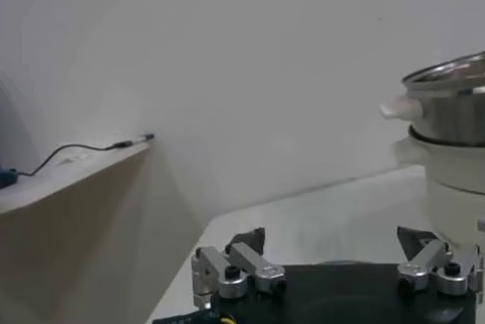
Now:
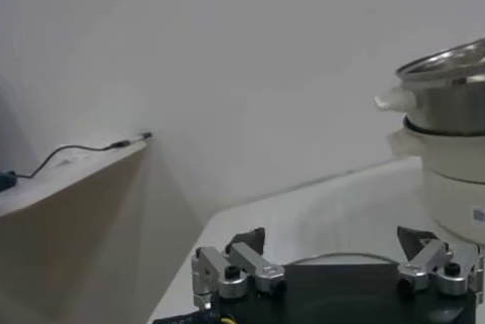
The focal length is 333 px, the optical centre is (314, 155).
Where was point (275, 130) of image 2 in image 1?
[278, 135]
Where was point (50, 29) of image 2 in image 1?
[58, 28]
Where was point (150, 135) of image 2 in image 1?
[153, 137]
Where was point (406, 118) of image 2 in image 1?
[412, 127]
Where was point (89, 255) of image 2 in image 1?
[87, 255]
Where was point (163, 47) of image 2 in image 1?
[169, 49]
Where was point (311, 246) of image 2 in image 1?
[311, 253]
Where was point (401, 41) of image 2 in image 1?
[407, 50]
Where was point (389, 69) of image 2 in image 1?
[395, 77]
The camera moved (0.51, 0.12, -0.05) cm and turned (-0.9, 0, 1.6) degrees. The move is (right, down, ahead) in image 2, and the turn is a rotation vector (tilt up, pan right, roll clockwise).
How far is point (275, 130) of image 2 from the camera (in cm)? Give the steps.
Match in image 1: (278, 135)
Lens distortion: small
Without the rotation = (278, 135) rotated by (0.9, 0, -1.6) degrees = (277, 131)
Disparity in x = 277 − 275 = 2 px, too small to triangulate
Depth by eye ≈ 73.9 cm
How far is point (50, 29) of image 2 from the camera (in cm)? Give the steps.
Match in image 1: (58, 28)
Lens distortion: small
Without the rotation = (58, 28) rotated by (0.9, 0, -1.6) degrees = (53, 29)
Disparity in x = 53 − 50 = 3 px, too small to triangulate
Depth by eye ≈ 68.3 cm
